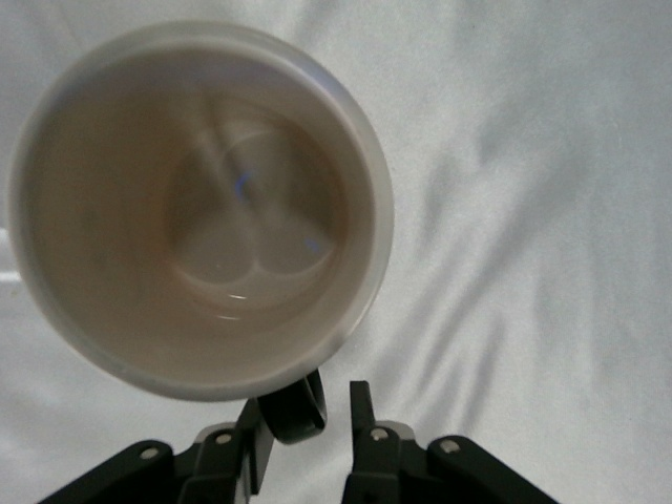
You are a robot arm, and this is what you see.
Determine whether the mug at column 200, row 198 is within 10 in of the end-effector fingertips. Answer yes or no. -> yes
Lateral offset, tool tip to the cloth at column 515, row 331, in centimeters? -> right 9.9
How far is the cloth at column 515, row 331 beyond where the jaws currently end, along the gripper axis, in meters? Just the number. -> 0.039
